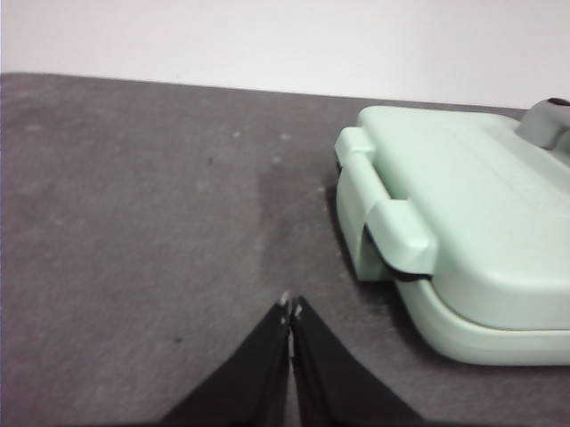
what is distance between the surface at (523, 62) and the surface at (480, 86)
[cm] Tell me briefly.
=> Approximately 8.0 cm.
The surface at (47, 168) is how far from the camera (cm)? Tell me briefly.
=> I'd estimate 40.0 cm.
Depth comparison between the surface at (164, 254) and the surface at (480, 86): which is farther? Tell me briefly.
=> The surface at (480, 86).
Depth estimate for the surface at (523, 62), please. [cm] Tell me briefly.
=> That's 72.1 cm.
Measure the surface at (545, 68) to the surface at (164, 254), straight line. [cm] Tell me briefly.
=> I'd say 75.6 cm.
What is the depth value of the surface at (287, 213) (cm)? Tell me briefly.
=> 37.7 cm from the camera.
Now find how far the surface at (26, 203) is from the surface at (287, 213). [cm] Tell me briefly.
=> It's about 22.5 cm.
